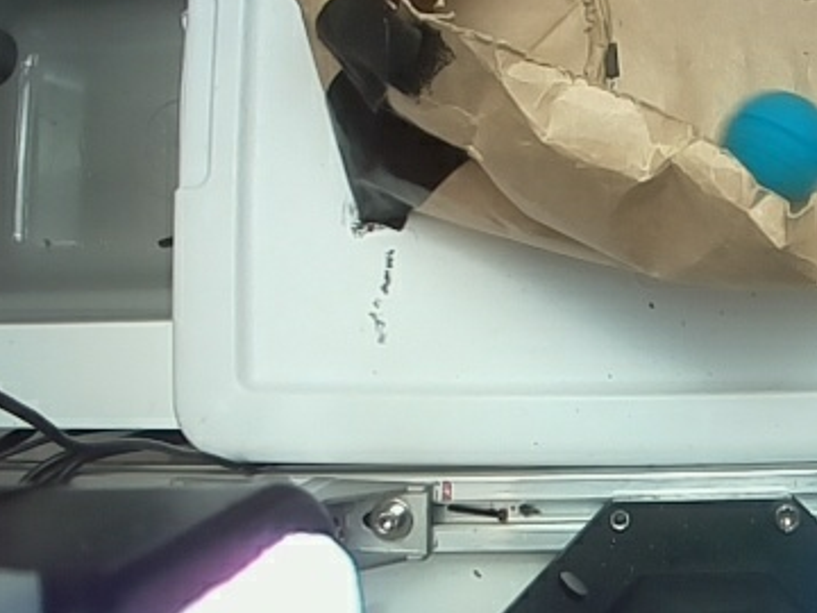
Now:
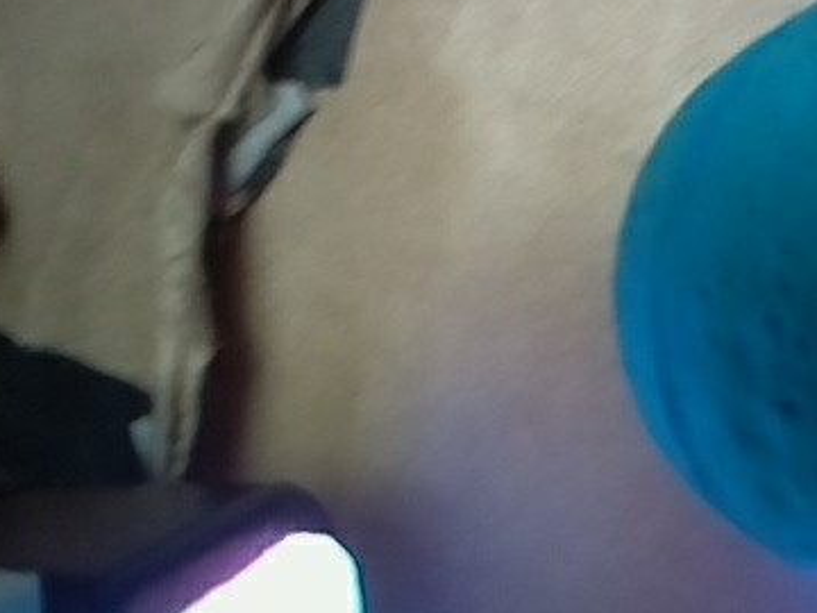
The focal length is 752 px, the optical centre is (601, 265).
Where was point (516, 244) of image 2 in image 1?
[676, 96]
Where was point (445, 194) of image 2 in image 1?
[655, 91]
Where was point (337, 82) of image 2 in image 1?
[617, 75]
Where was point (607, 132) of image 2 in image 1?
[687, 64]
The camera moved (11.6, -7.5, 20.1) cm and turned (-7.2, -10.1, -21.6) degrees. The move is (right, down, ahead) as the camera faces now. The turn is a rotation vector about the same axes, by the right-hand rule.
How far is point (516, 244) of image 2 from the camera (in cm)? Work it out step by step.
Match in image 1: (676, 96)
Lens distortion: small
Without the rotation = (676, 96) rotated by (7.2, 10.1, 21.6) degrees = (897, 55)
Parallax in x = 897 - 516 = 381 px
Pixels from centre = 897 - 601 = 296 px
Depth = (focal length × move right - pixels from centre × move ahead) / parallax = (752 × 11.6 - 296 × 20.1) / 381 = (8723.2 - 5949.6) / 381 = 2773.6 / 381 = 7.3 cm
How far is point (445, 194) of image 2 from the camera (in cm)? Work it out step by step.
Match in image 1: (655, 91)
Lens distortion: small
Without the rotation = (655, 91) rotated by (7.2, 10.1, 21.6) degrees = (877, 42)
Parallax in x = 877 - 445 = 432 px
Pixels from centre = 877 - 601 = 276 px
Depth = (focal length × move right - pixels from centre × move ahead) / parallax = (752 × 11.6 - 276 × 20.1) / 432 = (8723.2 - 5547.6) / 432 = 3175.6 / 432 = 7.4 cm
